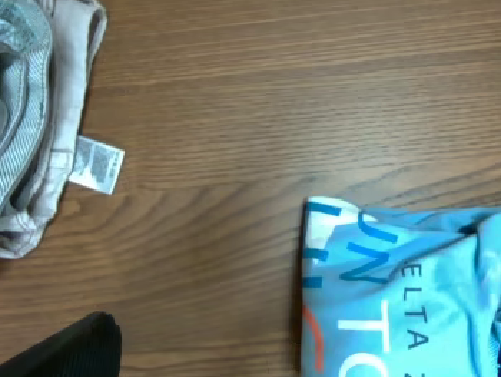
Sliding the small white tag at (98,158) over to the fabric at (415,307) would move it in the image in this vertical direction: down.
If the fabric at (415,307) were picked up and set down at the small white tag, it would have traveled across the image to the left.
